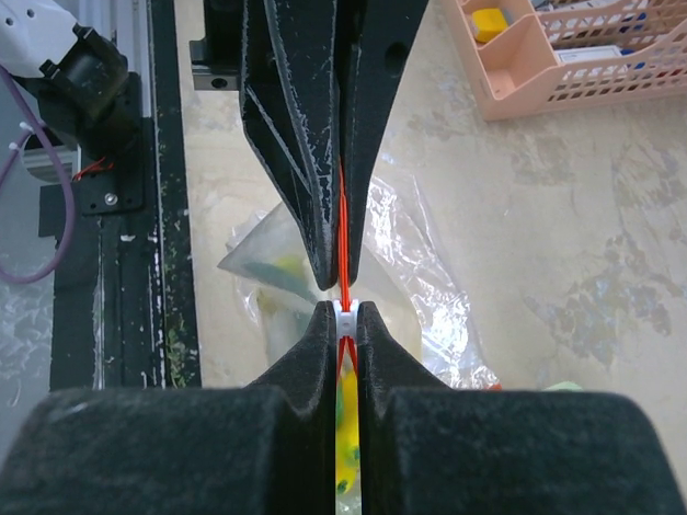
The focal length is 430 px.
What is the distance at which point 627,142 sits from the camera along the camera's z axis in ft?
1.87

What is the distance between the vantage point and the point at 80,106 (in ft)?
1.34

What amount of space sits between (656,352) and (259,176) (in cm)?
50.4

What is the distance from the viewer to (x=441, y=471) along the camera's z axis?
3.0cm

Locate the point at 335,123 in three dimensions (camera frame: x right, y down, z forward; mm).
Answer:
(-2, -41, 134)

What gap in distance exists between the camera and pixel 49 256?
47.7 cm

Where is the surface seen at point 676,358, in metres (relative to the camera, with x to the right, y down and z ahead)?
(0.375, 0.114, 0.469)

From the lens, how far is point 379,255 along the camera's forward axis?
499 millimetres

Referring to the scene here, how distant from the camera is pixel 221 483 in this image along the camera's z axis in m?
0.03

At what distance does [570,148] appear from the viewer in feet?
1.84

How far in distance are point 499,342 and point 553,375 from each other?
0.07m

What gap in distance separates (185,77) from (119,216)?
0.709ft

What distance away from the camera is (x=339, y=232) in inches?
5.88

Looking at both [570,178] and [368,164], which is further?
[570,178]

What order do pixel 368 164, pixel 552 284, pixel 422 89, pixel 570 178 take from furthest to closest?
pixel 422 89 → pixel 570 178 → pixel 552 284 → pixel 368 164

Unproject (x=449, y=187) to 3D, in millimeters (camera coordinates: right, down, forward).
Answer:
(132, -87, 534)

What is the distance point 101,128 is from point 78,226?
0.11 meters

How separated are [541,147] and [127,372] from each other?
563mm

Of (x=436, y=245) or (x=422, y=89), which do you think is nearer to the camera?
(x=436, y=245)

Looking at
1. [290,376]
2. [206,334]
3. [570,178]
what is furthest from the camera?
[570,178]

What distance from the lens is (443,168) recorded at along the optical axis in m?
0.54

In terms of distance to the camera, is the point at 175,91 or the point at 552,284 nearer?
the point at 552,284

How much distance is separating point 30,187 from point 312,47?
0.53 m
